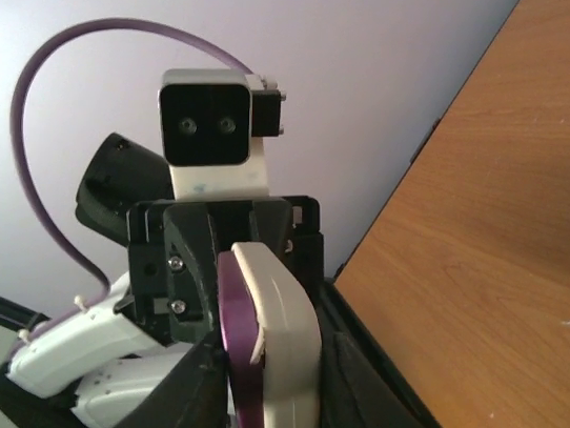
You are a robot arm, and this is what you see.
From where the picture was taken, the spot at pixel (170, 82) is about 17.8 centimeters away.
Judging by eye, the spot at pixel (285, 164) is 68.2 centimeters from the camera.
Comparing the spot at pixel (32, 121) and the spot at pixel (196, 348), the smaller distance from the camera belongs to the spot at pixel (196, 348).
Seen from the camera, the spot at pixel (406, 298) lies at a depth of 49.5 centimeters.
Comparing how far the spot at pixel (44, 298) and the spot at pixel (264, 375) are from the camera, the nearer is the spot at pixel (264, 375).
